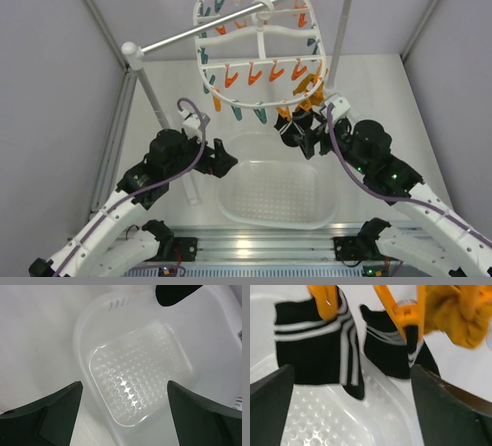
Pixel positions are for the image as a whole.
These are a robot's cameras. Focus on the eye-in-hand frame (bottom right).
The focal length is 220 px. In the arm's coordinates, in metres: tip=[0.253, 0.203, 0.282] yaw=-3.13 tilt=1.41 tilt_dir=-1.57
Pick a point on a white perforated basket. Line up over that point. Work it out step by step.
White perforated basket: pixel (335, 438)
Spot straight below the gripper: (344, 429)
Gap right in the image ≈ -0.015 m
Gap up in the image ≈ -0.014 m
Image right, in the arm's axes = (cos(yaw), sin(yaw)) = (cos(-3.13), sin(-3.13)) = (-1.000, -0.012)
Image up, in the arm's axes = (-sin(yaw), cos(yaw)) = (0.012, -1.000)
Move = gap right × image right + gap up × image up = -0.015 × (-1.000, -0.012) + (-0.014) × (0.012, -1.000) = (0.015, 0.014) m
New position = tip + move = (0.253, 0.203) + (0.015, 0.014) = (0.268, 0.217) m
Length of the move = √(0.015² + 0.014²) = 0.021 m
Lined up already (within 0.02 m)? 0.021 ≥ 0.02, so no
